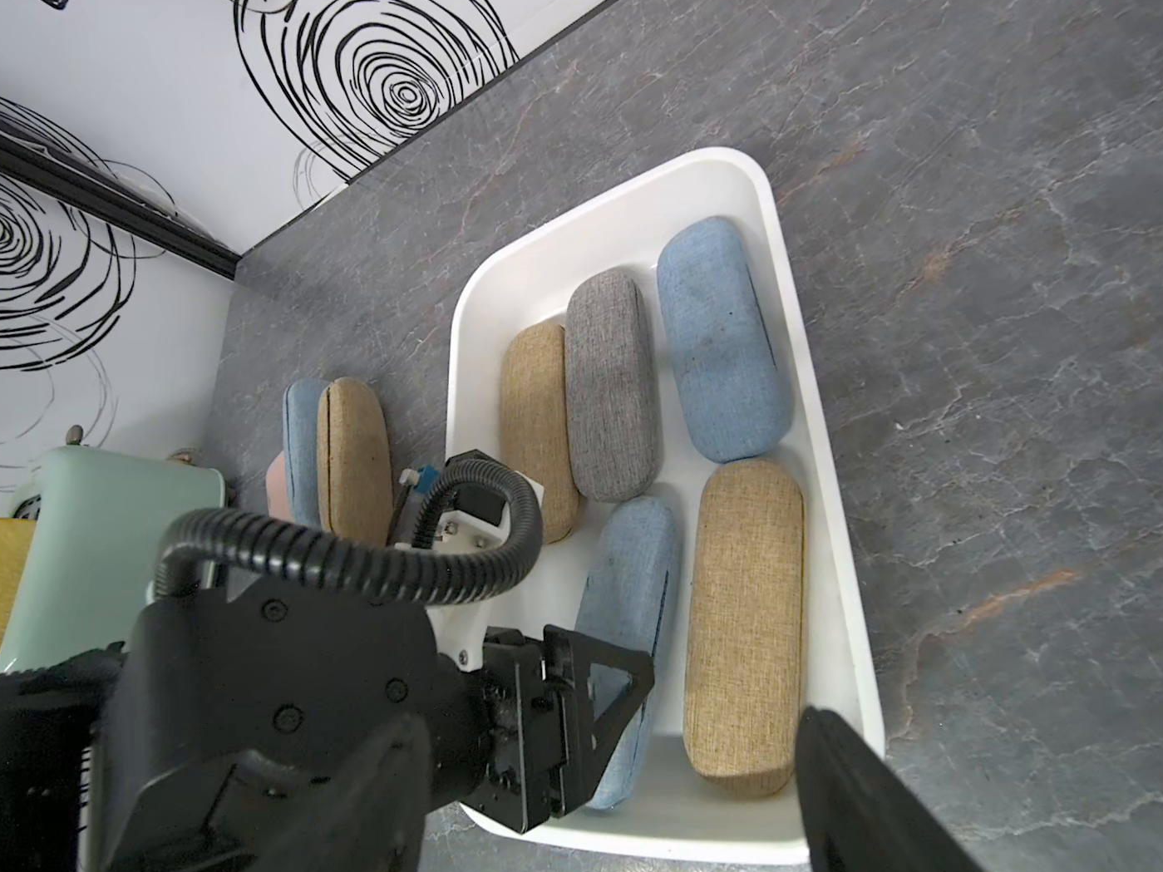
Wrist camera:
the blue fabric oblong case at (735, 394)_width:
62 mm.
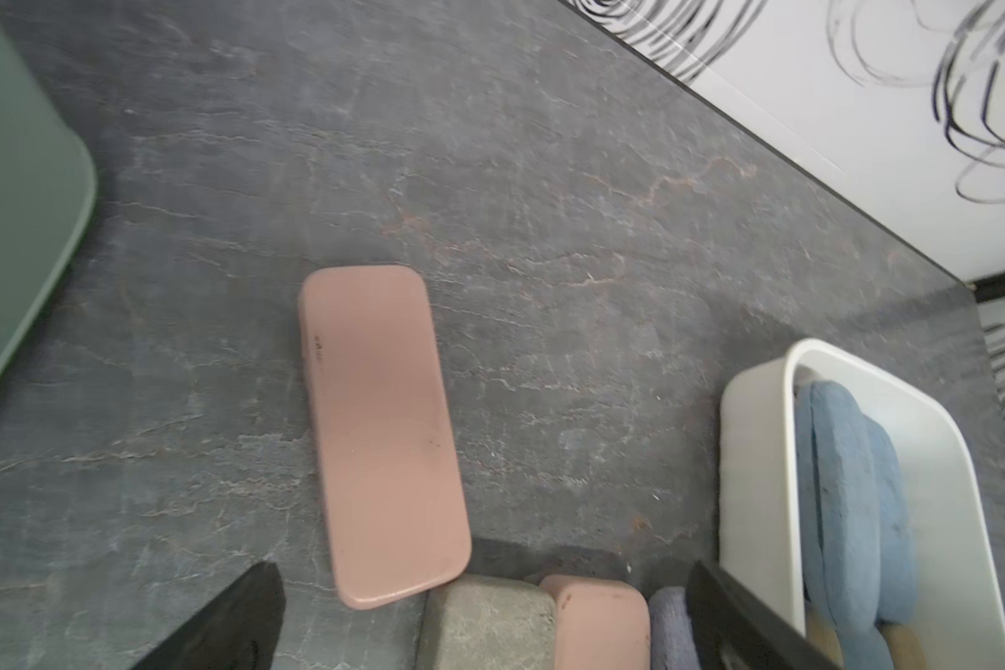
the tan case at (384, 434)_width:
68 mm.
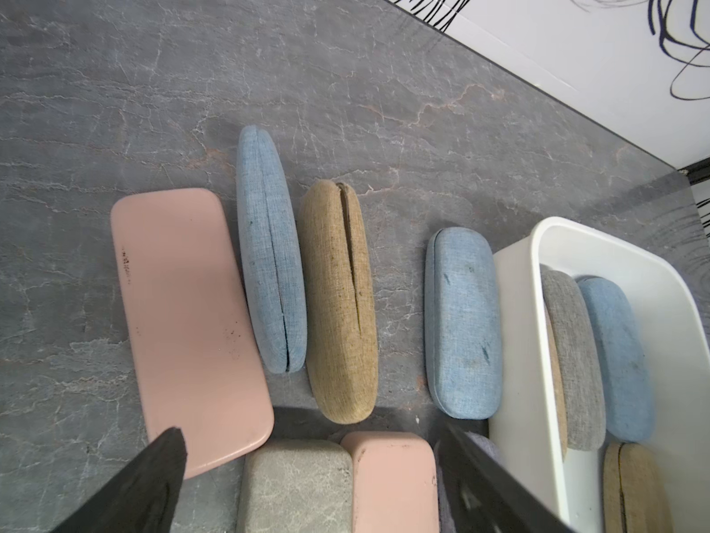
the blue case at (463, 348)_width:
64 mm.
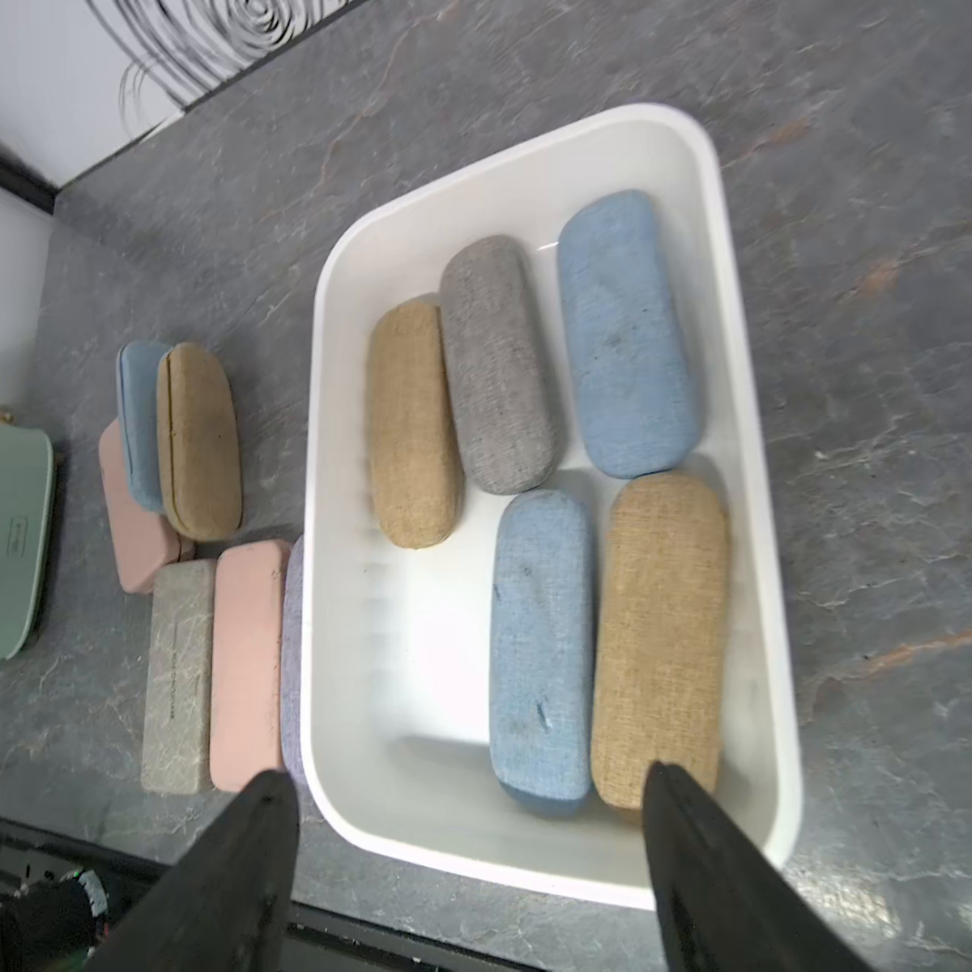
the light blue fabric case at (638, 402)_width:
60 mm.
